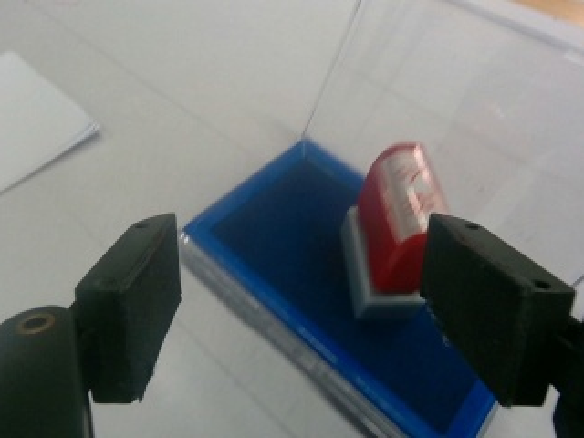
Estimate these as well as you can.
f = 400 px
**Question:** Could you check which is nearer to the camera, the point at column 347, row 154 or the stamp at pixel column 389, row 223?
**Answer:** stamp at pixel column 389, row 223

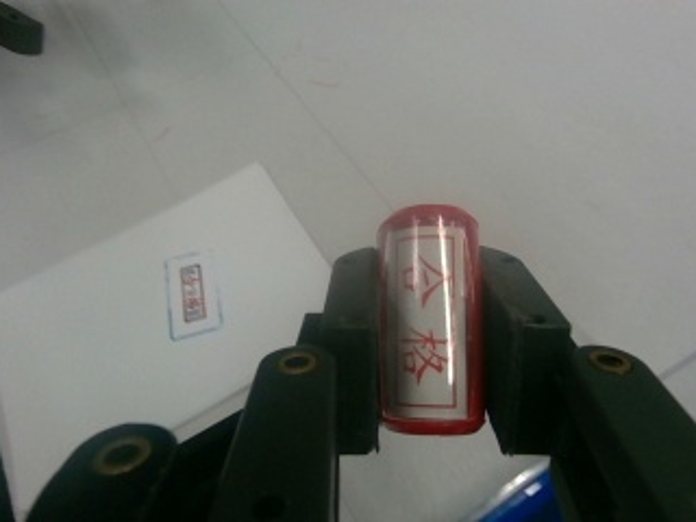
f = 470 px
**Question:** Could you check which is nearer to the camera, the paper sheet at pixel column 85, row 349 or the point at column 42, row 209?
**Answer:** paper sheet at pixel column 85, row 349

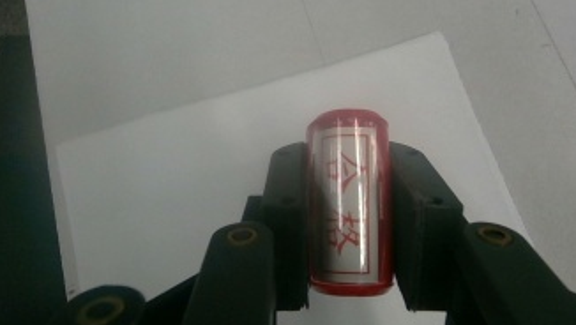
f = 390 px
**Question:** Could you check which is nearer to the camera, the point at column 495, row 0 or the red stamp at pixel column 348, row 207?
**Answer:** red stamp at pixel column 348, row 207

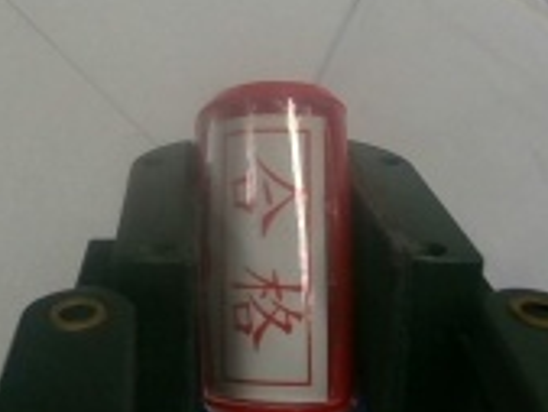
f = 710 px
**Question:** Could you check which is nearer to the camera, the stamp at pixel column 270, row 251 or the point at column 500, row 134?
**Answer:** stamp at pixel column 270, row 251

